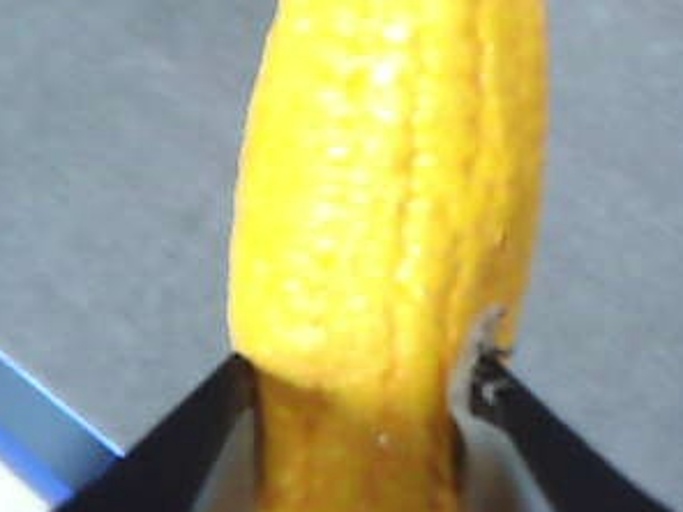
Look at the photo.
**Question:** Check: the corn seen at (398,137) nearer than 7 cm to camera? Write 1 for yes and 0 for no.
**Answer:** 0

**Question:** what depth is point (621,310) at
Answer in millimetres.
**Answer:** That's 338 mm.

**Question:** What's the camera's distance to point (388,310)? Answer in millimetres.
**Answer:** Its depth is about 116 mm.

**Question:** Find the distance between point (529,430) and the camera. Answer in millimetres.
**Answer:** I'd estimate 109 mm.

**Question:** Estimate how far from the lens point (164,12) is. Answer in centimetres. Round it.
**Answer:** I'd estimate 39 cm.

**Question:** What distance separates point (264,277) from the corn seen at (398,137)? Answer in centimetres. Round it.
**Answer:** Roughly 2 cm in a straight line.

